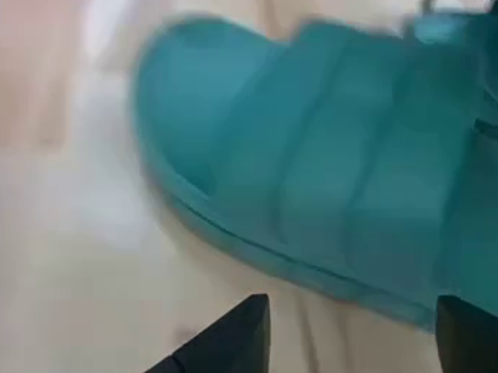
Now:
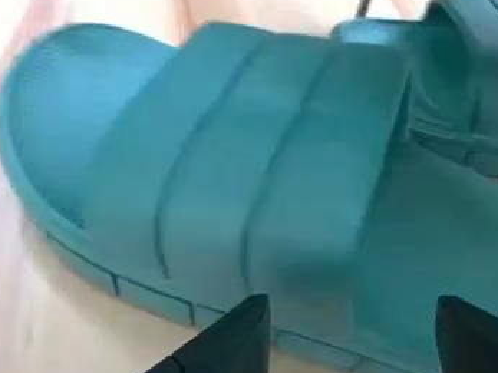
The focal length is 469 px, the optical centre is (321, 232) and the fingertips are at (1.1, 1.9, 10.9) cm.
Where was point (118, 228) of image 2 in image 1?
[244, 197]
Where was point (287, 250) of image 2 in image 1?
[382, 224]
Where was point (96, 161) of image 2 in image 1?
[225, 140]
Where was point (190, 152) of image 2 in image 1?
[301, 137]
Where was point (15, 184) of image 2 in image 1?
[147, 156]
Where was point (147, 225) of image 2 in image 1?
[267, 196]
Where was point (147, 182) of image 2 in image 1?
[268, 160]
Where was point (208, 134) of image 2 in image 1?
[316, 122]
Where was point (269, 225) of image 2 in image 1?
[369, 200]
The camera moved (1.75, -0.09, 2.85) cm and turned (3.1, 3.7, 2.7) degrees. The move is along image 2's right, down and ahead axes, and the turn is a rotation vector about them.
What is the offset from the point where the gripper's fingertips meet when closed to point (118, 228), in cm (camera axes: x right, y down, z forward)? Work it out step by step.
Match in image 1: (244, 197)
Lens distortion: small
With the camera's turn undone = (244, 197) rotated by (-3.1, -3.7, -2.7) degrees = (212, 227)
Parallax in x = 212 - 118 = 94 px
Pixels from centre = 212 - 321 = -109 px
Depth = (focal length * move right - pixels from centre * move ahead) / parallax = (469 * 1.75 - (-109) * 2.85) / 94 = (820.75 - (-310.65)) / 94 = 1131.4 / 94 = 12.0 cm
Right of the camera = (x - centre x) * depth / focal length = (118 - 321) * 12.0 / 469 = -5.2 cm
Down from the camera = (y - centre y) * depth / focal length = (228 - 232) * 12.0 / 469 = -0.1 cm
Offset = (right, down, depth) - fingertips = (-5.2, -0.1, 12.0) - (1.1, 1.9, 10.9) = (-6.3, -2.0, 1.1) cm
If I closed now, would that point be between the fingertips? no
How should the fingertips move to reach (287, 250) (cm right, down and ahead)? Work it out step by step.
Match in image 1: (382, 224)
Lens distortion: small
With the camera's turn undone = (382, 224) rotated by (-3.1, -3.7, -2.7) degrees = (352, 247)
Parallax in x = 352 - 287 = 65 px
Pixels from centre = 352 - 321 = 31 px
Depth = (focal length * move right - pixels from centre * move ahead) / parallax = (469 * 1.75 - 31 * 2.85) / 65 = (820.75 - 88.35) / 65 = 732.4 / 65 = 11.3 cm
Right of the camera = (x - centre x) * depth / focal length = (287 - 321) * 11.3 / 469 = -0.8 cm
Down from the camera = (y - centre y) * depth / focal length = (250 - 232) * 11.3 / 469 = 0.4 cm
Offset = (right, down, depth) - fingertips = (-0.8, 0.4, 11.3) - (1.1, 1.9, 10.9) = (-1.9, -1.5, 0.4) cm
If I closed now, would that point be between the fingertips? maybe
